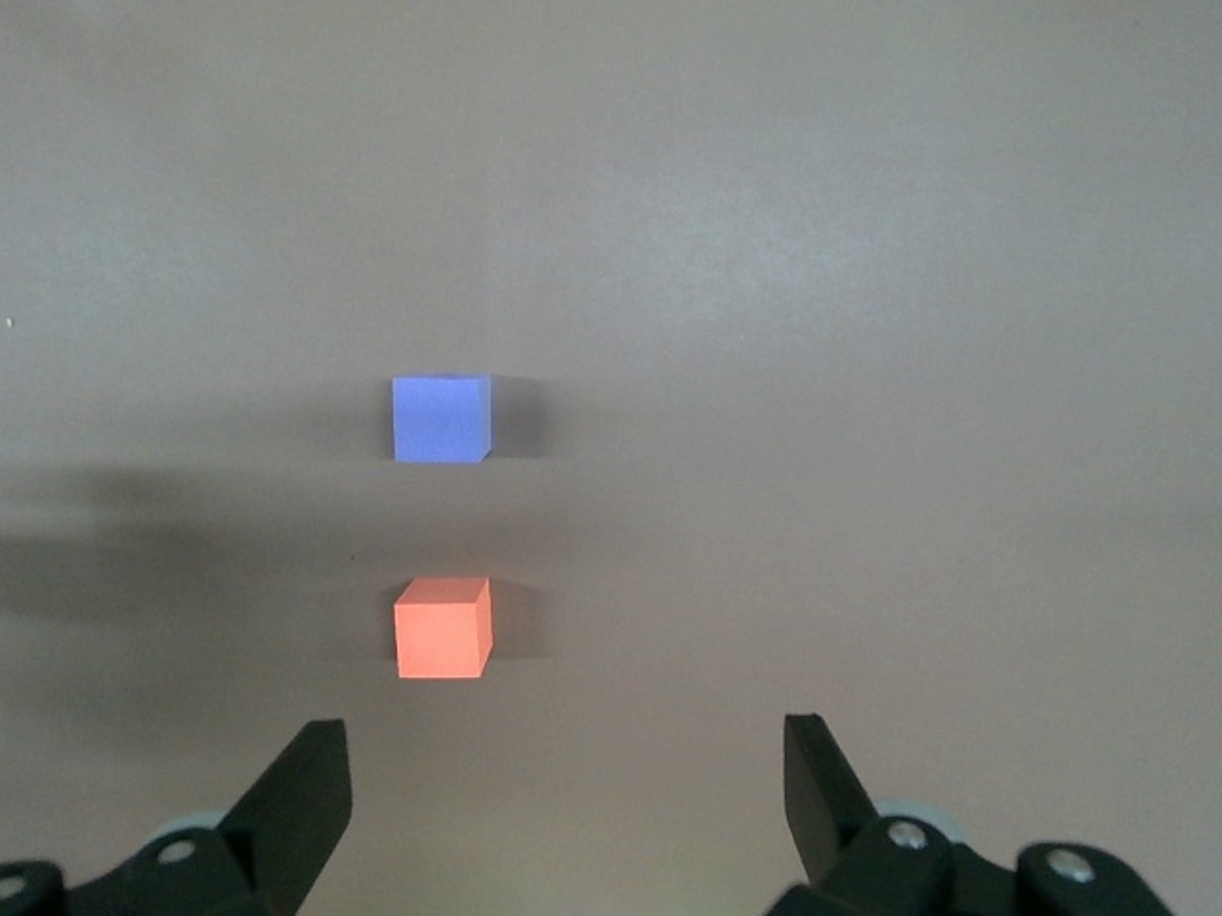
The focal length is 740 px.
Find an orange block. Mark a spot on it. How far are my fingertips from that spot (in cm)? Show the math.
Where the fingertips would meet: pixel (567, 729), depth ≈ 16.4 cm
Orange block: pixel (443, 615), depth ≈ 55.2 cm
Ahead = object depth - fingertip depth = 55.2 - 16.4 = 38.8 cm
Right of the fingertips ≈ -11.8 cm
Down from the fingertips ≈ 5.6 cm
Straight-line distance = √(ahead² + right² + down²) = √(38.8² + (-11.8)² + 5.6²) = 40.9 cm
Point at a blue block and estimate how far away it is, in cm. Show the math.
Position in the image: (443, 411)
Edge pixels: (442, 376), (442, 462)
Apparent size = 462 - 376 = 86 px
Real size ≈ 6.1 cm
Distance from the camera = focal length · real size / apparent size = 740 · 6.1 / 86 = 52.5 cm
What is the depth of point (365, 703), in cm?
63.0
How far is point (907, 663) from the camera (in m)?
0.623
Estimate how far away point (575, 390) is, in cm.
58.0
